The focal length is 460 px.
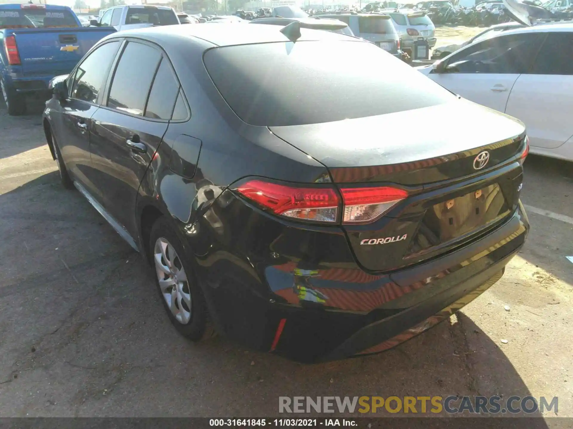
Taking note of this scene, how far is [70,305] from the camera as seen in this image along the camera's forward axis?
310 centimetres

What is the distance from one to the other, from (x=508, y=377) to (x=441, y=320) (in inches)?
23.7

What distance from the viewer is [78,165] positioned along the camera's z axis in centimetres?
399

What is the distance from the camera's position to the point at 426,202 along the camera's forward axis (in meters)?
1.88

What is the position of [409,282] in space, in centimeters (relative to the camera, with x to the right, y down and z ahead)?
(51, 28, 192)

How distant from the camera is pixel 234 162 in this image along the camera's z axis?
1.96 meters

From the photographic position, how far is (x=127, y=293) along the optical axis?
3221mm

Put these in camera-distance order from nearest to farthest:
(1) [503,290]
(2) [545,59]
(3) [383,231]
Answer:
(3) [383,231] < (1) [503,290] < (2) [545,59]

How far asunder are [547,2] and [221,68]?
20.6 m

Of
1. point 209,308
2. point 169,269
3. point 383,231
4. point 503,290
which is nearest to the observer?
point 383,231

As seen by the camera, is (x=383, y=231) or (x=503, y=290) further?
(x=503, y=290)

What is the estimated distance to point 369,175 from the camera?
1.76m

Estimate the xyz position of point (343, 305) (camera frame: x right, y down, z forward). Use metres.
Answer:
(0.23, 0.36, 1.83)

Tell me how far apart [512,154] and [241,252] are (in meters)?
1.41

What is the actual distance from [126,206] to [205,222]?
45.3 inches

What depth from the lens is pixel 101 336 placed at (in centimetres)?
279

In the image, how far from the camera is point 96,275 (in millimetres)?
3457

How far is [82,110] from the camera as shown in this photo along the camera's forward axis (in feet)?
12.0

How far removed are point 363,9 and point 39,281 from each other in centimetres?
3905

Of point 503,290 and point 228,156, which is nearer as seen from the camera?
point 228,156

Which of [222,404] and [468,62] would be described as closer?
[222,404]

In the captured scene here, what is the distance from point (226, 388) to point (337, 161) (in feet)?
4.51

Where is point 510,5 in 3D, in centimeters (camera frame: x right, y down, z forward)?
(389, -364, 801)
